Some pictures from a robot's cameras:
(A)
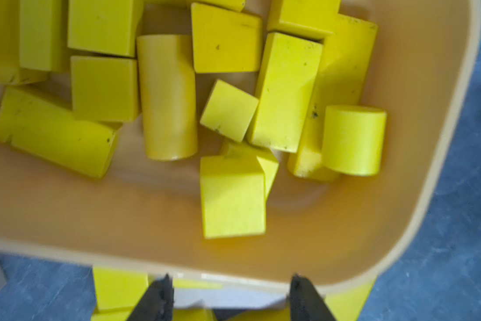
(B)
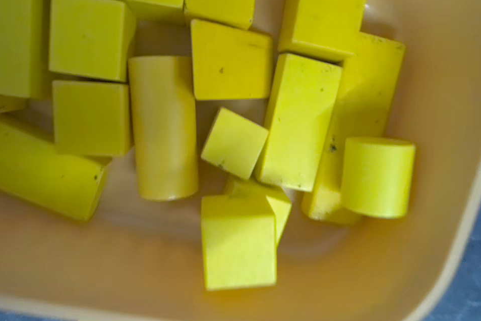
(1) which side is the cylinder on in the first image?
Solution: left
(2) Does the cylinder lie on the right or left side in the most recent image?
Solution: left
